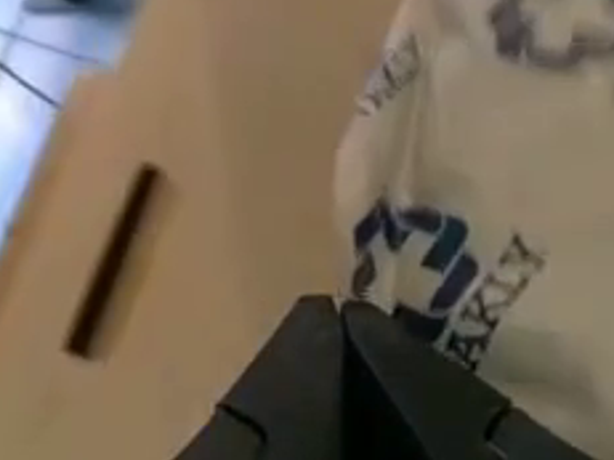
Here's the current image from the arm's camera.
From the lens, the crinkly white packet at pixel (570, 208) is about 11.6 cm away.
Of the spot at (203, 283) and the spot at (495, 54), the camera is farther from the spot at (203, 283).
The vector from the spot at (288, 81) to the crinkly white packet at pixel (570, 208) has a length of 25.0 cm.
From the viewpoint of this photo, the spot at (243, 237) is 35.2 cm away.
The spot at (176, 163) has a depth from the camera of 32.6 cm.
Seen from the camera, the spot at (166, 232) lies at a depth of 32.6 cm.
From the lens, the spot at (288, 81) is about 35.5 cm away.
